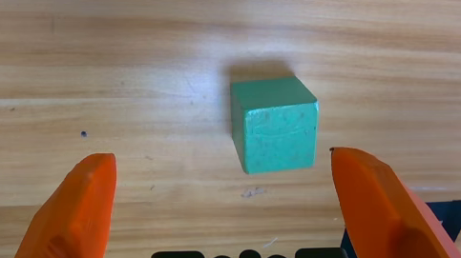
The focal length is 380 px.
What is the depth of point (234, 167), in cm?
25.6
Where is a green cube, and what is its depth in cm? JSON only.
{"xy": [273, 124], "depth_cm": 19.6}
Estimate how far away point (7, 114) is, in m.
0.223
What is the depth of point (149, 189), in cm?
25.9
